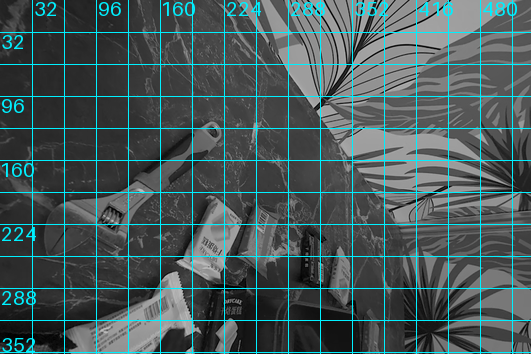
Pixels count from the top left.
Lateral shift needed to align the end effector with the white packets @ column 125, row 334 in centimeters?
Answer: left: 8.6 cm
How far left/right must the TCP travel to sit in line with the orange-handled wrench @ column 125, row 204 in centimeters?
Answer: left: 9.5 cm
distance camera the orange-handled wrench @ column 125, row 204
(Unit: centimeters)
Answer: around 22.0 cm
